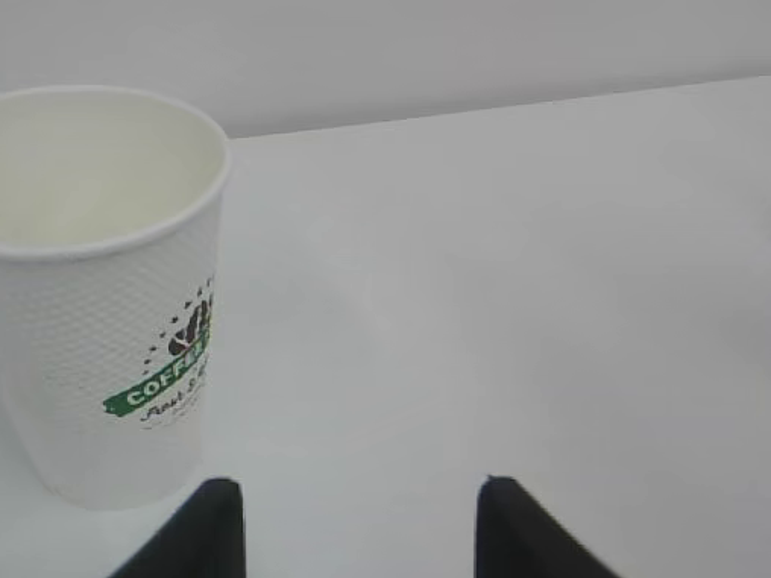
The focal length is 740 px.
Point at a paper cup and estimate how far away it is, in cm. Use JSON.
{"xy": [90, 302], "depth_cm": 17.9}
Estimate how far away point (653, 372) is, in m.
0.321
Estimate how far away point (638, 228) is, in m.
0.411
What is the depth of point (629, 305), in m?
0.356
